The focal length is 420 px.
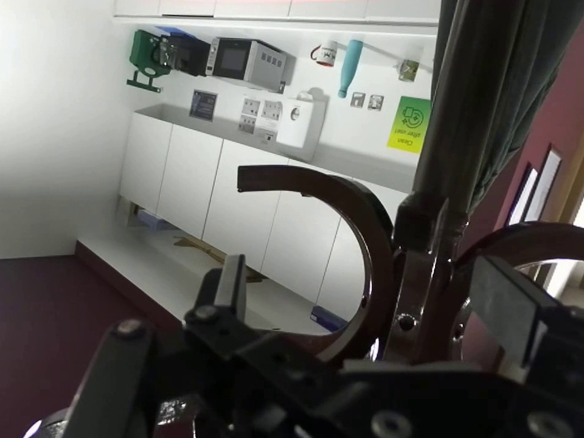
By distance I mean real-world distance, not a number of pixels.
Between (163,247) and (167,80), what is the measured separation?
1.46 metres

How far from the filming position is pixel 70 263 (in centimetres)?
325.3

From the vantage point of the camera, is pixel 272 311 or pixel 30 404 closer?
pixel 30 404

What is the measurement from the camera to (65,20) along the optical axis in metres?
2.89

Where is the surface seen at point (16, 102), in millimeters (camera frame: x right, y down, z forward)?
(-1916, -809, 2825)

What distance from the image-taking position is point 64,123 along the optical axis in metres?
3.09

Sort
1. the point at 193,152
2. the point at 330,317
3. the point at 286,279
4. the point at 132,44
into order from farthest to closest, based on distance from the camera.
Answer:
the point at 132,44 > the point at 193,152 > the point at 286,279 > the point at 330,317

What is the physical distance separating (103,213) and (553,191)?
327.6cm

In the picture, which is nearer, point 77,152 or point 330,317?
point 330,317

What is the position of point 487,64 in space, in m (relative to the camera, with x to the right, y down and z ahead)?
(0.124, -0.098, 0.269)

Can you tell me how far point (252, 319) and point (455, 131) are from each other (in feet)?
7.58

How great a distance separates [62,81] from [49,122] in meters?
0.32

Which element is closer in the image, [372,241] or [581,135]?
[372,241]

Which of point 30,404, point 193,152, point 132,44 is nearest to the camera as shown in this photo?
point 30,404

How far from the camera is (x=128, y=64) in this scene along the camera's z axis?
3311mm

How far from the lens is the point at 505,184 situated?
4.891 ft

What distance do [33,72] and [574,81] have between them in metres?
3.19

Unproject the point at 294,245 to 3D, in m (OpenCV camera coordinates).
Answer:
(0.011, 0.155, 2.434)

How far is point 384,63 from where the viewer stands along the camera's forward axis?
2338mm

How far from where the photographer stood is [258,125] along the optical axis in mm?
3001

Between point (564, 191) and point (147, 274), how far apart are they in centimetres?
282.1

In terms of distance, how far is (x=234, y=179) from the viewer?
2735 mm

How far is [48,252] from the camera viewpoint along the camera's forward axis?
331.8 cm
